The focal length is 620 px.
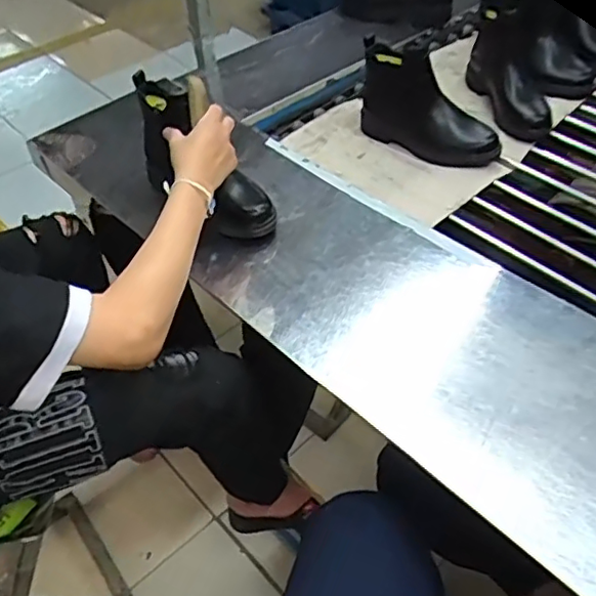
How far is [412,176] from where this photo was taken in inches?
40.86

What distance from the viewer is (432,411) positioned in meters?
0.658

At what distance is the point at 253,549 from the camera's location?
49.63 inches

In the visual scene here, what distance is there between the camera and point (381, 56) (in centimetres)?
103.1

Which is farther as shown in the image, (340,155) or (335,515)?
(340,155)

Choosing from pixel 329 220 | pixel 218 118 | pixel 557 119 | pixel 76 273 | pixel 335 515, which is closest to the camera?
pixel 335 515

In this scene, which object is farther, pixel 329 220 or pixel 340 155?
pixel 340 155

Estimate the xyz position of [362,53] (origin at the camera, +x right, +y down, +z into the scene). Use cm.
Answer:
(10.9, -41.8, 106.6)

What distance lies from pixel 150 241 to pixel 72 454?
264 mm

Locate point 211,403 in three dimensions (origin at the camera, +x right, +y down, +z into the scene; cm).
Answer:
(-10.1, 12.3, 72.5)

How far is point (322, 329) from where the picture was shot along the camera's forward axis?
0.752m

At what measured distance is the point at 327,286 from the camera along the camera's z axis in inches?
31.40

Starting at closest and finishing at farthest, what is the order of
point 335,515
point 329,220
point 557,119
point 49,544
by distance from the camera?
point 335,515 < point 329,220 < point 557,119 < point 49,544

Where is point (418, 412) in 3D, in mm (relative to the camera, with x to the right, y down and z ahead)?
(127, 121, 659)

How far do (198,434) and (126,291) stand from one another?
0.236 m

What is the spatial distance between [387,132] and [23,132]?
176.7cm

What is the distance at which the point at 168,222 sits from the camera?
2.276 feet

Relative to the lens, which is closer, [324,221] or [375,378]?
[375,378]

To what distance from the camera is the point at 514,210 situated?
3.193 feet

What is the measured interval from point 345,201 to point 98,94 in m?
1.904

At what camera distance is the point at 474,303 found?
763 mm

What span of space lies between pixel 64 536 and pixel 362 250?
908 millimetres

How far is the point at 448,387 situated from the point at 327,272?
0.732ft
